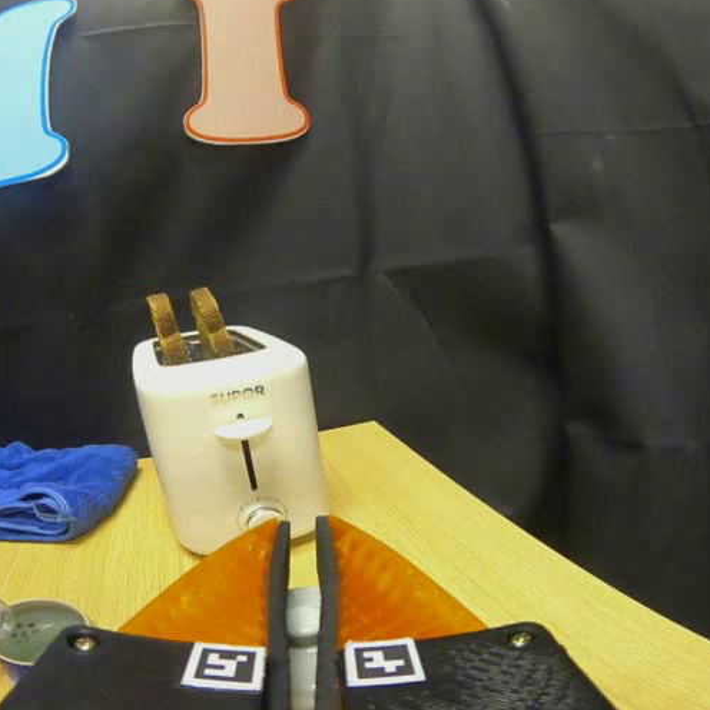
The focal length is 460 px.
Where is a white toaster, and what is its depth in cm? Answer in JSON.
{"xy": [228, 405], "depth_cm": 28.2}
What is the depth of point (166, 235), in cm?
48.5
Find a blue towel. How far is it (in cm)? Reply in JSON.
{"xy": [12, 491], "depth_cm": 33.5}
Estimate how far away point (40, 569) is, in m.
0.267
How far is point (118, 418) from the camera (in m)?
0.486
